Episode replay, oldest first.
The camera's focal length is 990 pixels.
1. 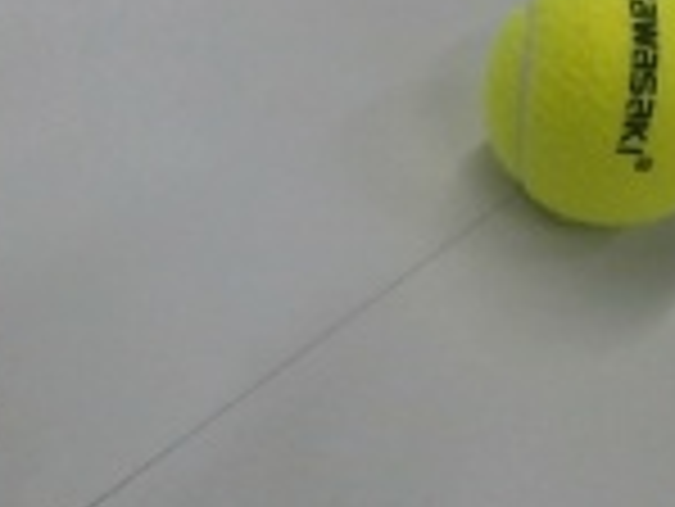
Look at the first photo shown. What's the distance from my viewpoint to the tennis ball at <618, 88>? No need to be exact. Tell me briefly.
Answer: From the lens, the tennis ball at <618, 88> is about 9 in away.
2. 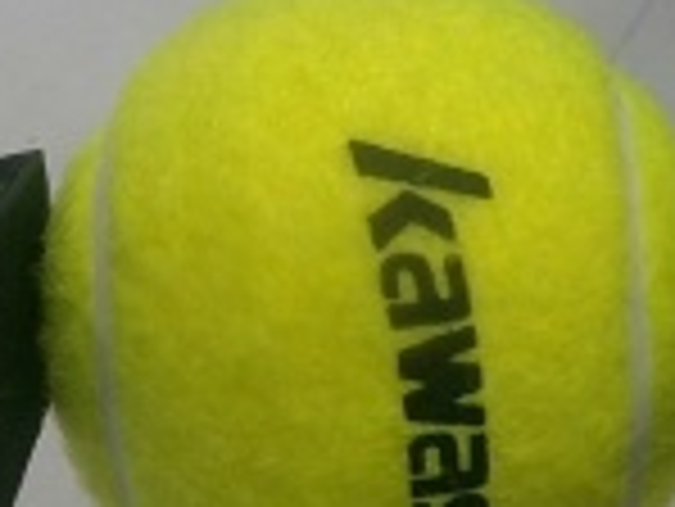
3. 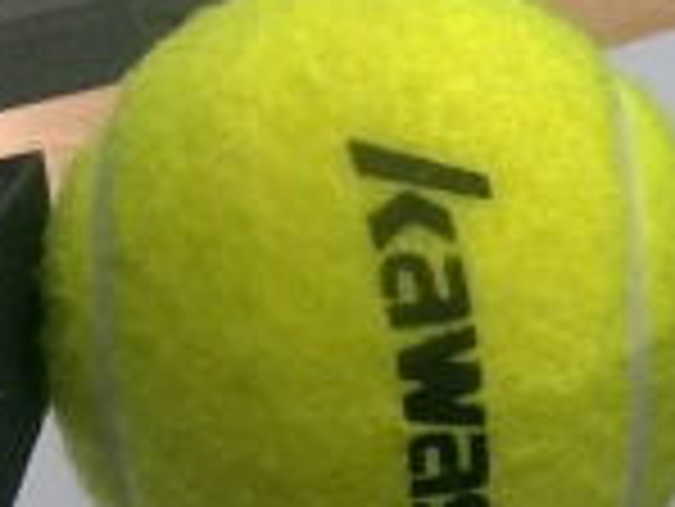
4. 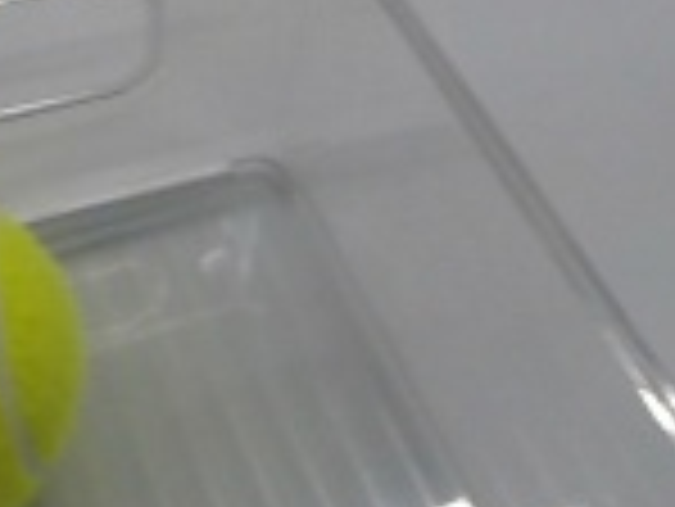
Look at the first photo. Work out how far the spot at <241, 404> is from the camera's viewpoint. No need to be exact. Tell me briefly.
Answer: The camera is separated from the spot at <241, 404> by 9 in.
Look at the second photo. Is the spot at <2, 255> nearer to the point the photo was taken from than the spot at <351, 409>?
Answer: No
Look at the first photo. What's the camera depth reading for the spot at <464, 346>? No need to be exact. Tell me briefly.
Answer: The spot at <464, 346> appears at a camera distance of 9 in.
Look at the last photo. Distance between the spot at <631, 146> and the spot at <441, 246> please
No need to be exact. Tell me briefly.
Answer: The spot at <441, 246> lies at a distance from the spot at <631, 146> of about 3 in.
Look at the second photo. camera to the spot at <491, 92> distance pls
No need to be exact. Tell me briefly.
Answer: The spot at <491, 92> sits 3 in from the camera.
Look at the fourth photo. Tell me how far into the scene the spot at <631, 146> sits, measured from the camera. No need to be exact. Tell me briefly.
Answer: The spot at <631, 146> appears at a camera distance of 11 in.
